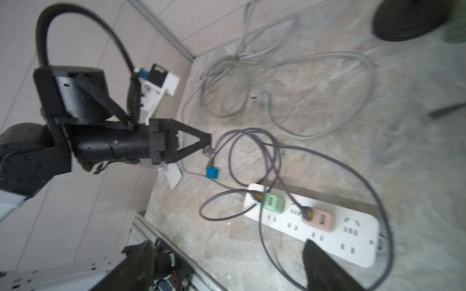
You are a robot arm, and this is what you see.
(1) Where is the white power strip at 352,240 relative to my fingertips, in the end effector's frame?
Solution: 19.6cm right, 13.8cm down, 11.0cm forward
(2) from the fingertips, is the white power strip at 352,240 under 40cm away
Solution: yes
